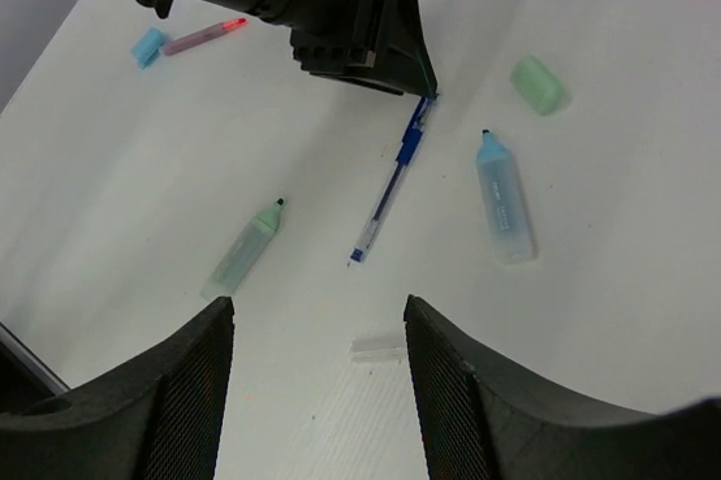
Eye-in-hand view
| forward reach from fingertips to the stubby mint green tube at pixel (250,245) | 0.184 meters |
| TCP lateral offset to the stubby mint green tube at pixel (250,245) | Left 0.057 meters |
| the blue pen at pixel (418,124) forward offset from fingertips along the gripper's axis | 0.249 meters |
